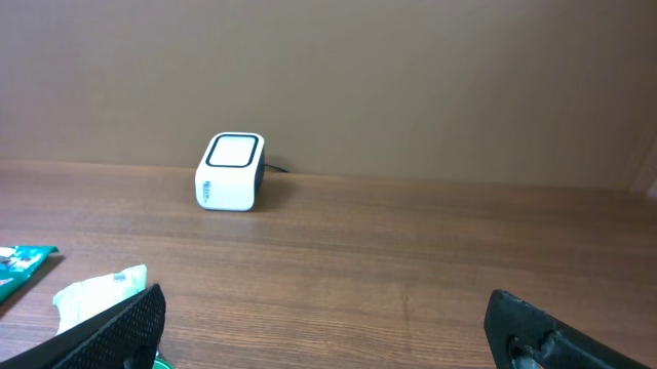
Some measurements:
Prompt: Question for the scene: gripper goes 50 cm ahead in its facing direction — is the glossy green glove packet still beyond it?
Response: no

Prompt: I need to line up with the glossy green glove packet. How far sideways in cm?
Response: 34.1 cm to the left

